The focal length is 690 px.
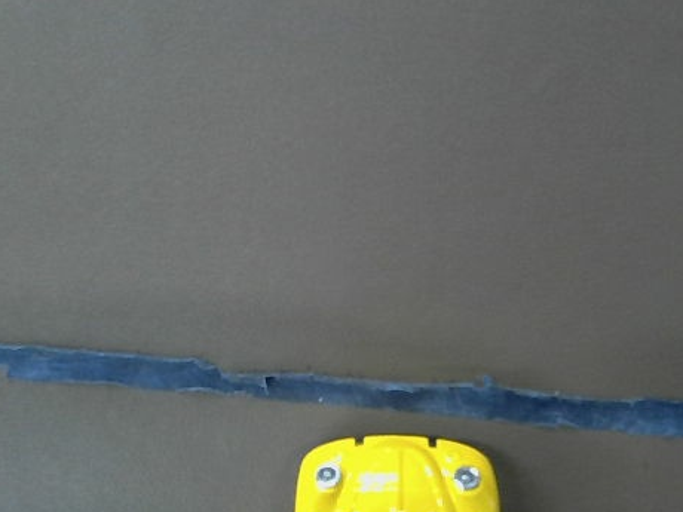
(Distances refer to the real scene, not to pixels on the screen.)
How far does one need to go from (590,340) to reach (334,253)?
6.5cm

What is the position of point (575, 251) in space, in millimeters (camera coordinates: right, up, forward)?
(55, 1, 161)

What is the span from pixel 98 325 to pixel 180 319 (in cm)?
2.1

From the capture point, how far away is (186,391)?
176 mm

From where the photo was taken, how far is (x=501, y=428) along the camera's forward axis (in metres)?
0.171

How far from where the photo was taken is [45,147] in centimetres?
16.6

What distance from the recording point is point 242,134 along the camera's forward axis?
162 millimetres

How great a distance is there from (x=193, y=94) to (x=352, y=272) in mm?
56

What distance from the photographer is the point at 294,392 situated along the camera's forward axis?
0.569ft

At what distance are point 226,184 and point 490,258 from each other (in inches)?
2.56

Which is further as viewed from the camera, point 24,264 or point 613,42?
point 24,264

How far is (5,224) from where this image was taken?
6.71 inches

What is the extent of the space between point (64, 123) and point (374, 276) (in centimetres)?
8.2

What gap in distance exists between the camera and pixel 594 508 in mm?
174

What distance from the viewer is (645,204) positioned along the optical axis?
0.518 feet

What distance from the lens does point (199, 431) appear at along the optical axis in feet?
0.583

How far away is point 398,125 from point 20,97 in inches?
3.52

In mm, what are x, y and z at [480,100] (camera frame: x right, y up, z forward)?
(31, 35, 156)

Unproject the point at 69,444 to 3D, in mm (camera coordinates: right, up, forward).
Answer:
(-72, -50, 181)
